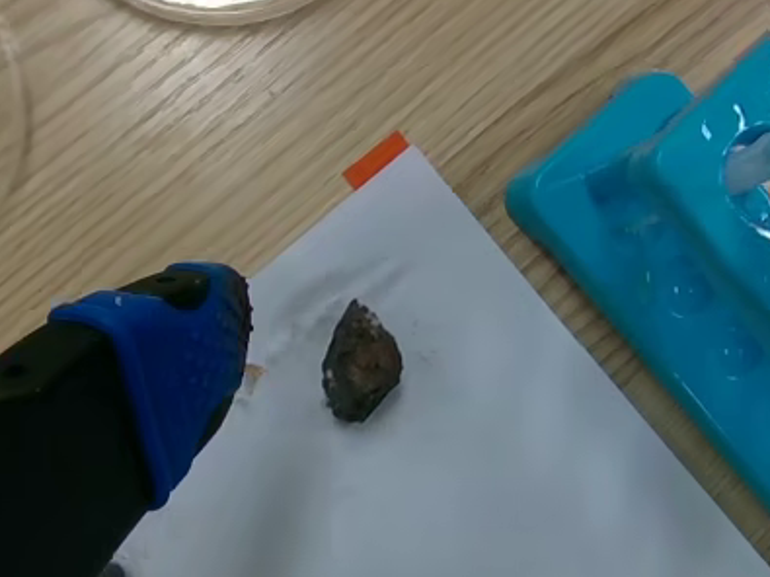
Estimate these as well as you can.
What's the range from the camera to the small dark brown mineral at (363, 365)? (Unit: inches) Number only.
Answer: 7.1
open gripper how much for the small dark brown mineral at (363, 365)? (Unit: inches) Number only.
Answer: 0.9
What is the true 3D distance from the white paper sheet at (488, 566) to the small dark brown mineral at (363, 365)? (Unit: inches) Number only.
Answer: 2.6
